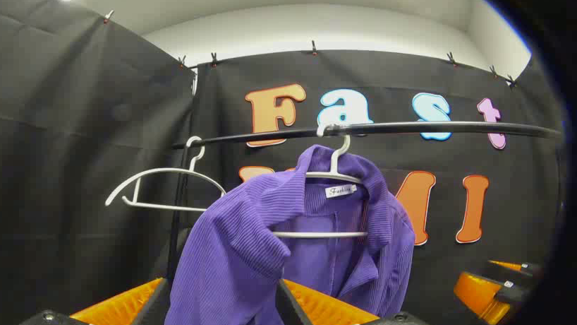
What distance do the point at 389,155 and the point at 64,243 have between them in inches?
46.21

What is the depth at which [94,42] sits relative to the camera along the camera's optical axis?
20.51 inches

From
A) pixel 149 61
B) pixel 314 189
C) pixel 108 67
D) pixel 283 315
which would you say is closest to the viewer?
pixel 283 315

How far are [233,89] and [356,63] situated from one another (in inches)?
24.91

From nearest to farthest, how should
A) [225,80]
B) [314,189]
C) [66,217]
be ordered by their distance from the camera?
1. [314,189]
2. [66,217]
3. [225,80]

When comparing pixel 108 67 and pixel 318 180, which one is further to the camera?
pixel 108 67

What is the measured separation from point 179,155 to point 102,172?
0.427m

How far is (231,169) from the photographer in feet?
3.212

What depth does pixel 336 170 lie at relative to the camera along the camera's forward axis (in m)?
0.329

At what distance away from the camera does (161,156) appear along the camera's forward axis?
87.3cm

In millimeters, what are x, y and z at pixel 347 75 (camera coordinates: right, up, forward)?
(290, 441, 938)

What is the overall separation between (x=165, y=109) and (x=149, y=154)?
0.896 ft

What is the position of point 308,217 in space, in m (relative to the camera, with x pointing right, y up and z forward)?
(0.033, -0.091, 0.328)

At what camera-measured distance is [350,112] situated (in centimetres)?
88.7

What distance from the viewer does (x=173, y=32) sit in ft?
6.356

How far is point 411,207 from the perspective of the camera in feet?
2.397

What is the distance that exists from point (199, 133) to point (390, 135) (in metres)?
0.878

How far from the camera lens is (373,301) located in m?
0.273

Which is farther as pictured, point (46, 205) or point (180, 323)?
point (46, 205)

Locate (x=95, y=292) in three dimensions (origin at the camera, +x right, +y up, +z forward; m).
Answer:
(-0.619, -0.518, 0.428)

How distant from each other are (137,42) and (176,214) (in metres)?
0.948

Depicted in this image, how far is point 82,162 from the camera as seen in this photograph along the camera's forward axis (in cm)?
50.6

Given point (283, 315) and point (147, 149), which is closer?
point (283, 315)
